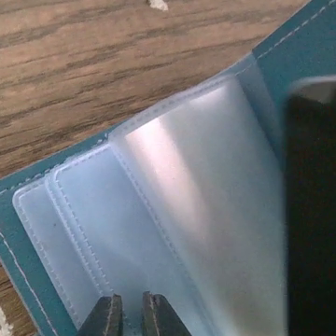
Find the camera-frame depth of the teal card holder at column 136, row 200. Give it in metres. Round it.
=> 0.09 metres
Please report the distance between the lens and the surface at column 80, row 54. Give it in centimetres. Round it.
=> 11 centimetres
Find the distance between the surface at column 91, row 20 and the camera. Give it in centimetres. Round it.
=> 11 centimetres
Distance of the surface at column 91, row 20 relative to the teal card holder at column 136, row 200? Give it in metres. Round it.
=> 0.06 metres
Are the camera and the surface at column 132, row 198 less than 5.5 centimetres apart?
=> Nope
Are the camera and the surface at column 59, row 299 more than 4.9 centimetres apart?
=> Yep
